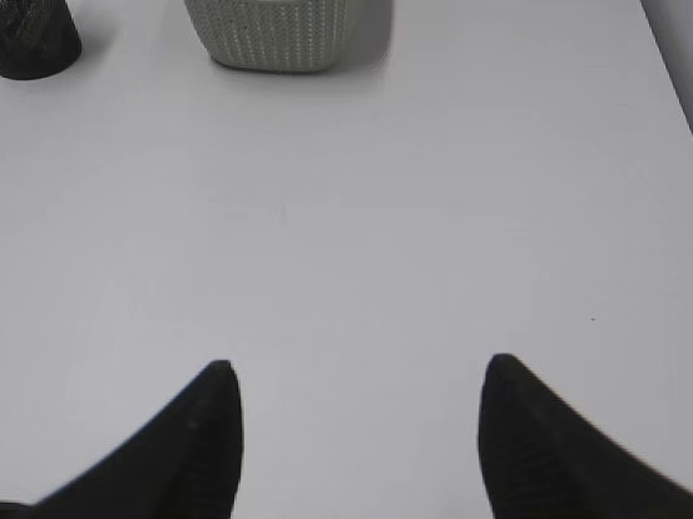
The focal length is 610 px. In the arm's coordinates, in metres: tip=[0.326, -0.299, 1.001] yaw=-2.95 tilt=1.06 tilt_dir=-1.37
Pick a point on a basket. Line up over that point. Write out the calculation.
Basket: pixel (280, 31)
Spot straight below the gripper: below the picture
Error right in the picture ≈ -0.061 m
Error up in the picture ≈ 0.397 m
Picture right, in the arm's axes = (cos(yaw), sin(yaw)) = (cos(-2.95), sin(-2.95)) = (-0.982, -0.190)
Picture up, in the arm's axes = (-sin(yaw), cos(yaw)) = (0.190, -0.982)
Move = error right × picture right + error up × picture up = -0.061 × (-0.982, -0.190) + 0.397 × (0.190, -0.982) = (0.135, -0.378) m
Target = tip + move = (0.326, -0.299) + (0.135, -0.378) = (0.461, -0.677) m
Length of the move = √(0.135² + (-0.378)²) = 0.401 m
Lined up before moving (within 0.02 m)? 0.401 ≥ 0.02, so no
